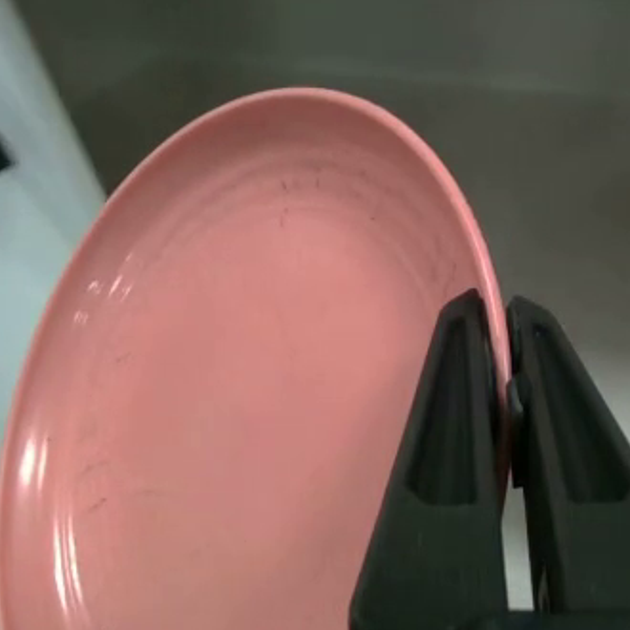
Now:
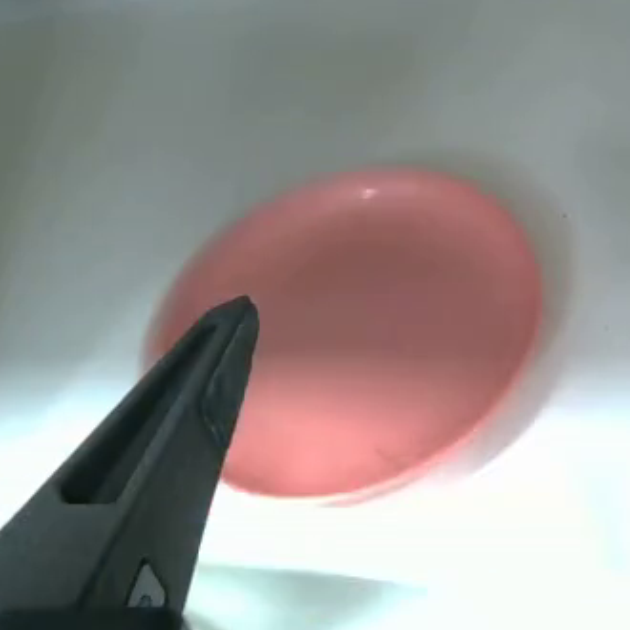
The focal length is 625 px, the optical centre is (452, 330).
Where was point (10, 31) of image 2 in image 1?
[200, 67]
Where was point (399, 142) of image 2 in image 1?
[480, 207]
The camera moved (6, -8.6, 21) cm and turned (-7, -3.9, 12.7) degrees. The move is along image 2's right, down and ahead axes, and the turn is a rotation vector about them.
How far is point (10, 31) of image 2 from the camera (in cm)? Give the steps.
Same point in image 1: (200, 67)
Lens distortion: small
With the camera's turn undone = (200, 67) rotated by (7, 3.9, -12.7) degrees = (175, 42)
Parallax in x = 175 - 10 = 165 px
Pixels from centre = 175 - 452 = -277 px
Depth = (focal length · move right - pixels from centre · move ahead) / parallax = (625 · 6 - (-277) · 21) / 165 = (3750 - (-5817)) / 165 = 9567 / 165 = 58.0 cm
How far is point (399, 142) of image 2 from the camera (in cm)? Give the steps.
Same point in image 1: (480, 207)
Lens distortion: small
With the camera's turn undone = (480, 207) rotated by (7, 3.9, -12.7) degrees = (487, 117)
Parallax in x = 487 - 399 = 88 px
Pixels from centre = 487 - 452 = 35 px
Depth = (focal length · move right - pixels from centre · move ahead) / parallax = (625 · 6 - 35 · 21) / 88 = (3750 - 735) / 88 = 3015 / 88 = 34.3 cm
